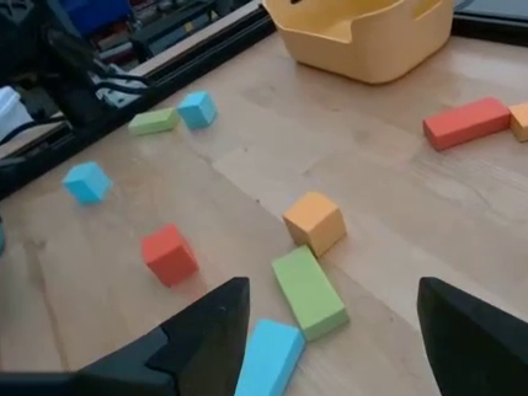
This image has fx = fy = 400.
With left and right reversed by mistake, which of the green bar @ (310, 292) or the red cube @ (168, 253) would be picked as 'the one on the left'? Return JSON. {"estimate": "the green bar"}
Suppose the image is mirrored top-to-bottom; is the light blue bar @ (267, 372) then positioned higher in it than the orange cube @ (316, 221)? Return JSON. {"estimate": "yes"}
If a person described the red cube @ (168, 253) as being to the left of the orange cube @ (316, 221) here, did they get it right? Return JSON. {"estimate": "yes"}
